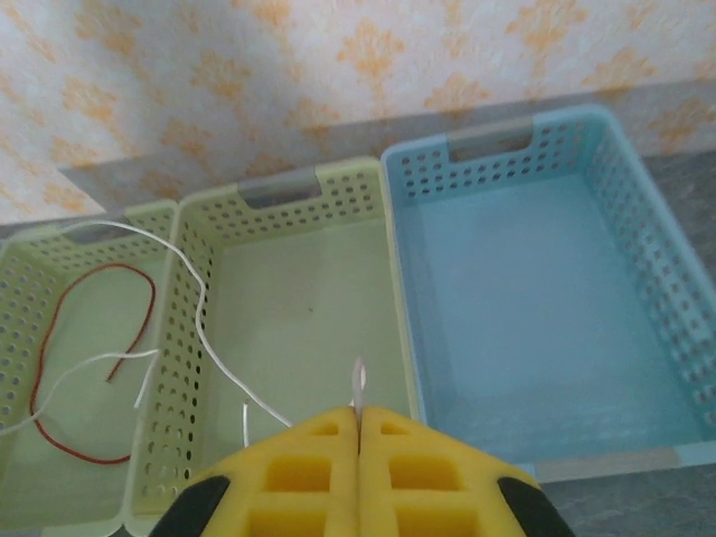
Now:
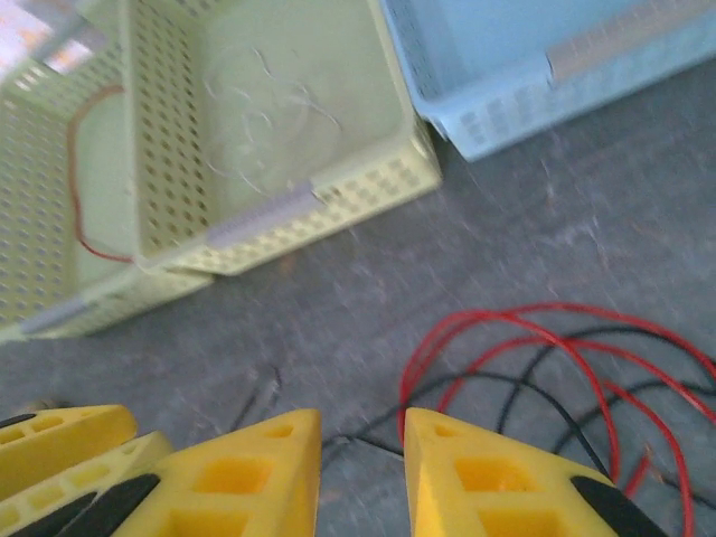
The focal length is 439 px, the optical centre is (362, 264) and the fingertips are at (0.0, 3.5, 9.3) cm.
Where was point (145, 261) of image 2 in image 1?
[133, 522]
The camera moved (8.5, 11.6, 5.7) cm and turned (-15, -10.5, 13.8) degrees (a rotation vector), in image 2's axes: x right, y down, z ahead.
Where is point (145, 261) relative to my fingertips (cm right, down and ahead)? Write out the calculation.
In image 1: (133, 522)
Lens distortion: small
With the camera's turn undone = (133, 522) rotated by (15, 10.5, -13.8) degrees = (289, 405)
Shift in x = 289 - 145 = 144 px
Pixels from centre = 289 - 362 = -73 px
Depth = (focal length * move right - pixels from centre * move ahead) / shift = (439 * 8.5 - (-73) * 5.7) / 144 = (3731.5 - (-416.1)) / 144 = 4147.6 / 144 = 28.8 cm
Right of the camera = (x - centre x) * depth / focal length = (145 - 362) * 28.8 / 439 = -14.2 cm
Down from the camera = (y - centre y) * depth / focal length = (261 - 264) * 28.8 / 439 = -0.2 cm
From the fingertips = (right, down, depth) - fingertips = (-14.2, -0.2, 28.8) - (0.0, 3.5, 9.3) = (-14.2, -3.7, 19.5) cm
Would closing now pinch that exact spot? no
